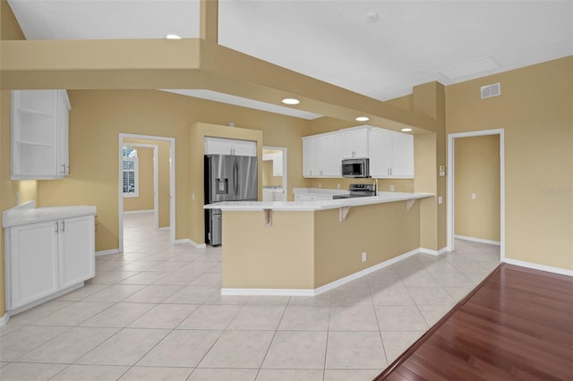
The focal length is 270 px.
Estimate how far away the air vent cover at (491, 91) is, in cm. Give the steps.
Edge pixels: (480, 93), (501, 88)
Actual size ≈ 33.1 cm
Size in pixels = √((501 - 480)² + (93 - 88)²) = 22 px
Distance = focal length · actual size / size in pixels = 270 · 33.1 / 22 = 406.2 cm
